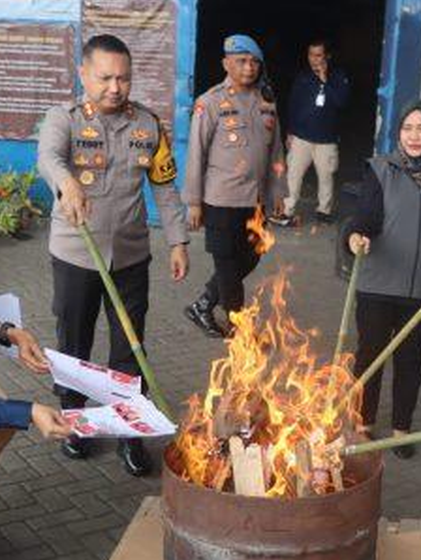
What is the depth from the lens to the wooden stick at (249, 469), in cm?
303.7
